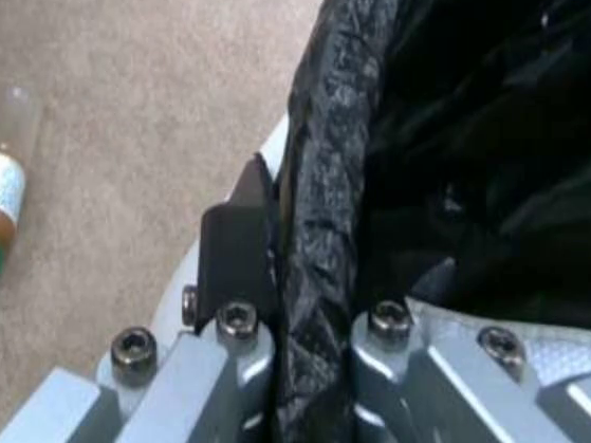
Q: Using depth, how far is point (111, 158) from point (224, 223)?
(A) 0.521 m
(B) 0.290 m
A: A
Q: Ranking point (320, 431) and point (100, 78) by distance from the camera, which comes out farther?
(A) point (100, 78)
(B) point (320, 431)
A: A
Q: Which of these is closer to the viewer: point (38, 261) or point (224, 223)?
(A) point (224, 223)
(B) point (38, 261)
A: A
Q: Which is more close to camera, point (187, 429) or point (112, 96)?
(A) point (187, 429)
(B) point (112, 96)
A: A
